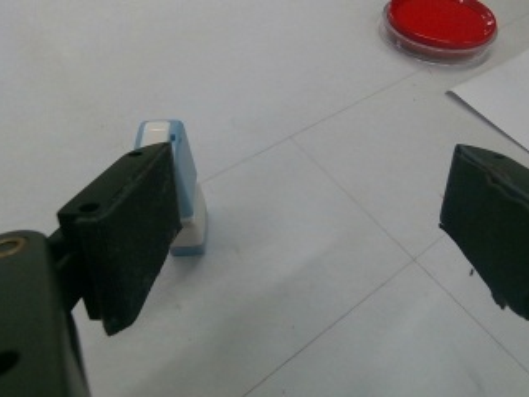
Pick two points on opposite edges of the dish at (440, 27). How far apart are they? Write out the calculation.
Actual size ≈ 7.4 cm
Edge pixels: (387, 30), (496, 30)
Size in the image = 496 − 387 = 109 px
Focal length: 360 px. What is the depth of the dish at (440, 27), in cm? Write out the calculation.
Distance from the camera = focal length × actual size / size in the image = 360 × 7.4 / 109 = 24.4 cm
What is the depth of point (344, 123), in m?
0.21
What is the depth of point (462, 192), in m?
0.10
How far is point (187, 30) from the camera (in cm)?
25.8
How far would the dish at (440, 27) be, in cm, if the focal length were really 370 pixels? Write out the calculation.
Distance from the camera = focal length × actual size / size in the image = 370 × 7.4 / 109 = 25.1 cm
